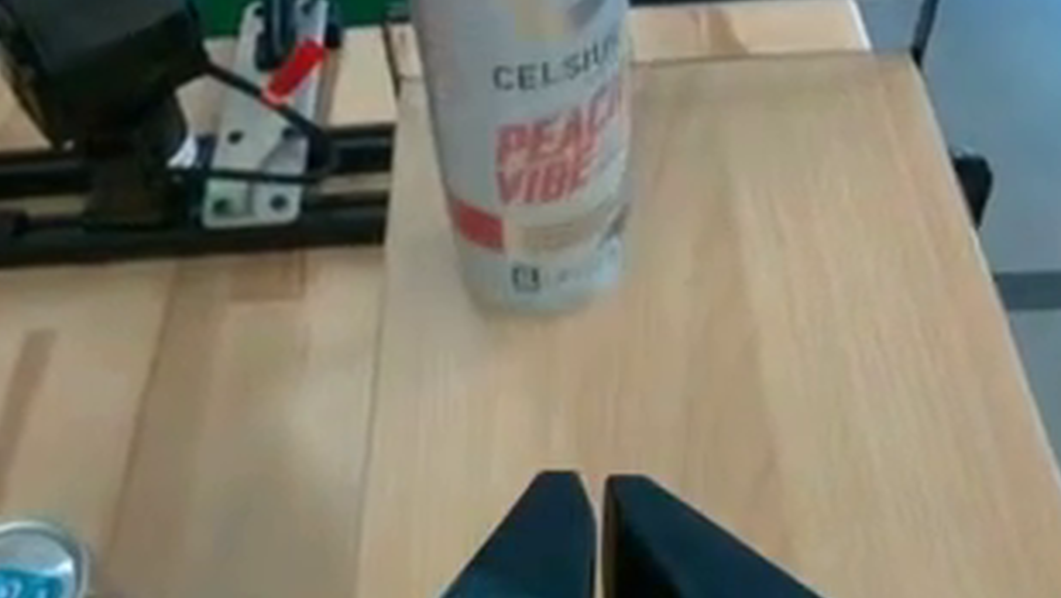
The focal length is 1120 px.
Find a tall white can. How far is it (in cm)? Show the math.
Location: (513, 39)
Opposite edges: (413, 27), (626, 27)
Apparent span = 626 - 413 = 213 px
Physical span ≈ 5.8 cm
Depth = focal length · physical span / apparent span = 1120 · 5.8 / 213 = 30.5 cm
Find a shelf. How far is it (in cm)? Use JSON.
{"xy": [794, 321], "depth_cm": 35.0}
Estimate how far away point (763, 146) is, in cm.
40.0
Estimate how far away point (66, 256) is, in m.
0.59
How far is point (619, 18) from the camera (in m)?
0.31
